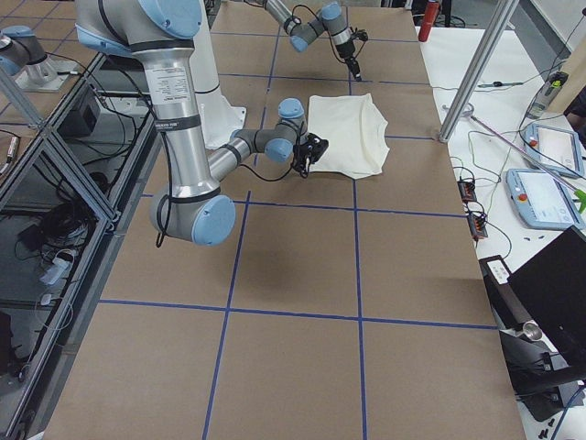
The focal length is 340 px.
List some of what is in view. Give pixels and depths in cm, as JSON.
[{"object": "cream long-sleeve printed shirt", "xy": [354, 128], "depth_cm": 147.4}, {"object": "aluminium frame post", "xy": [502, 16], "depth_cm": 101.3}, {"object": "green strap wristwatch", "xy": [494, 83], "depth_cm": 187.0}, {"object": "red cylinder bottle", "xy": [430, 15], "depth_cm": 198.9}, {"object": "grabber reach tool", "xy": [470, 109], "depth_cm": 172.9}]
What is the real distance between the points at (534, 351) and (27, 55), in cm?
233.2
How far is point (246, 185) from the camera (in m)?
1.305
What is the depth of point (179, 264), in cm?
111.4
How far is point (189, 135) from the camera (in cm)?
67.4
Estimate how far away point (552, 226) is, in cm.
129.7
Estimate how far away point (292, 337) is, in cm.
97.7
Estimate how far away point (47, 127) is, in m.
1.556
